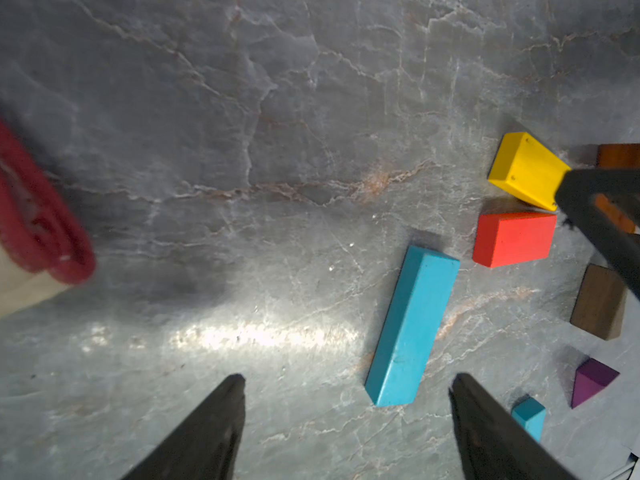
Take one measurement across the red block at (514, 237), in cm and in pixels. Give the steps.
Actual size: about 3.2 cm
Edge pixels: (513, 212), (515, 263)
Size in the image = sqrt((515 - 513)^2 + (263 - 212)^2) = 51 px
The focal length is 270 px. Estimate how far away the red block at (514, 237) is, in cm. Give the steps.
Depth = focal length * actual size / size in the image = 270 * 3.2 / 51 = 16.9 cm
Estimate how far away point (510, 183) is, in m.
0.159
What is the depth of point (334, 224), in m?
0.134
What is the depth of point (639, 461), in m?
0.536
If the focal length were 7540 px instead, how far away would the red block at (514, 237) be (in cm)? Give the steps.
Depth = focal length * actual size / size in the image = 7540 * 3.2 / 51 = 473.1 cm
